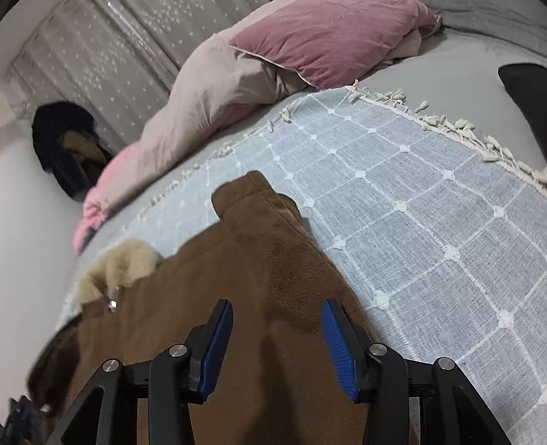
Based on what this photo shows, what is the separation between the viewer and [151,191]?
682 millimetres

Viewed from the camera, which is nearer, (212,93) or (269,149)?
(269,149)

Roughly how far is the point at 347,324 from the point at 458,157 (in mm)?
249

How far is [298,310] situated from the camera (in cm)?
14.1

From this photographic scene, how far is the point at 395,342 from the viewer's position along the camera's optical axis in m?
0.138

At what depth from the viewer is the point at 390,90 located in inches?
14.74

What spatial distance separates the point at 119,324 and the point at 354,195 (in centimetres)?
32.8

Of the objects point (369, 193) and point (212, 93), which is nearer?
point (369, 193)

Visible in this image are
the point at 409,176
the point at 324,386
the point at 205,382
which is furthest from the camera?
the point at 409,176

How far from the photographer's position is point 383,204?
225 millimetres

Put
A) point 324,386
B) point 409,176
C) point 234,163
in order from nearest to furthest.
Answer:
point 324,386, point 409,176, point 234,163

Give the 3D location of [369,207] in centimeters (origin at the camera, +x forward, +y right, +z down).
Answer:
(23.3, 10.0, -1.6)

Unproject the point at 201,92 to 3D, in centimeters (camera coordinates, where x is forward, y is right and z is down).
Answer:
(59.0, -20.8, -37.9)

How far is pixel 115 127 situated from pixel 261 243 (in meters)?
2.560

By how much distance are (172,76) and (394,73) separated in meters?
2.133

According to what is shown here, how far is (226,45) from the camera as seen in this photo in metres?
0.597

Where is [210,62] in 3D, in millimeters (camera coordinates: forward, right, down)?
(613, -203, -516)

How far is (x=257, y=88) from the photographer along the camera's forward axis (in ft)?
1.936

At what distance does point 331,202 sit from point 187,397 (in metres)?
0.243

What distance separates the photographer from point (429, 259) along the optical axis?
0.538 ft

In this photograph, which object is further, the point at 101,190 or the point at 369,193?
the point at 101,190

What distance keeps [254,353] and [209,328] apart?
67 mm

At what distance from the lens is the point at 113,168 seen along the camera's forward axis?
1.144 m
